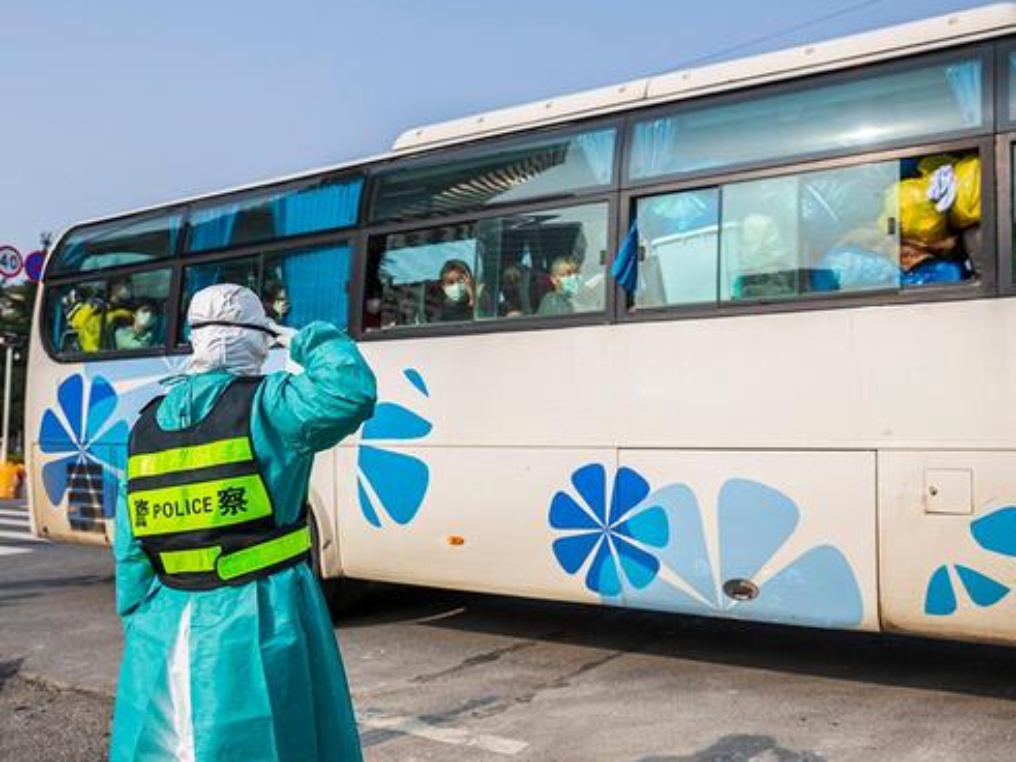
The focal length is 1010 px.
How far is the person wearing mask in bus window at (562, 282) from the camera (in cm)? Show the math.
Edge pixels: (568, 255), (555, 315)
True size ≈ 38.8 cm
Apparent size = √((568 - 555)² + (315 - 255)²) = 61 px
Distance from the camera = focal length × true size / apparent size = 1010 × 38.8 / 61 = 642.4 cm
